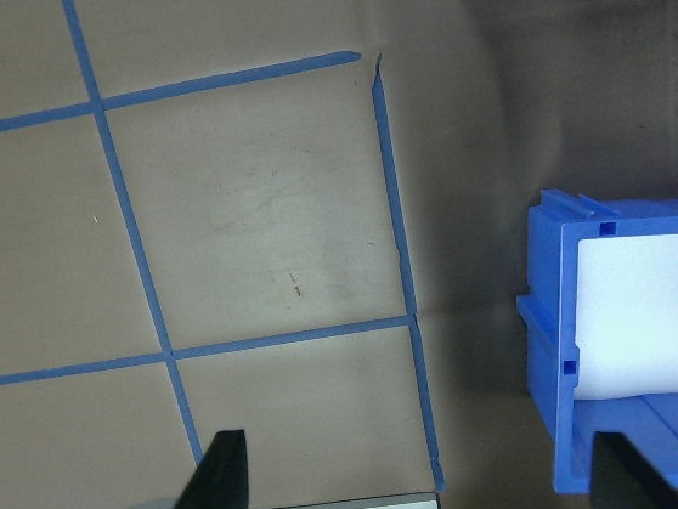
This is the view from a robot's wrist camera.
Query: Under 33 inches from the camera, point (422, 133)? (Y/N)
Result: Y
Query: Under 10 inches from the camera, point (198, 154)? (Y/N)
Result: N
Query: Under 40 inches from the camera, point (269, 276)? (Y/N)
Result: Y
